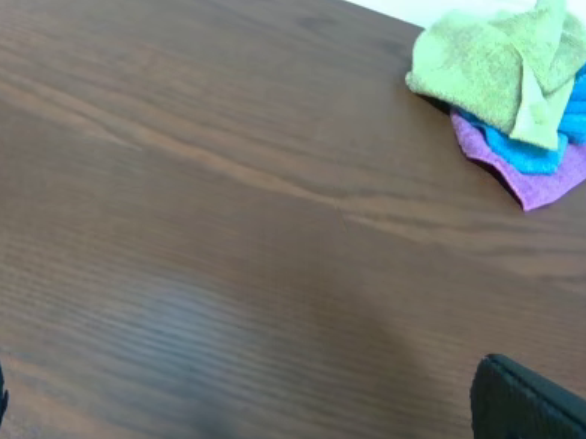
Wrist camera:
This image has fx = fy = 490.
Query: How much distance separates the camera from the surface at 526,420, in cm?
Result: 8.5 centimeters.
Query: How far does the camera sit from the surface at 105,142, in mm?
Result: 303 millimeters.
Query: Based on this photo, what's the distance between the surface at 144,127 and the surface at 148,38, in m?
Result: 0.117 meters.
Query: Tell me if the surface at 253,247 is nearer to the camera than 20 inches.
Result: Yes.
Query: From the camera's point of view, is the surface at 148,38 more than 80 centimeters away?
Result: No.
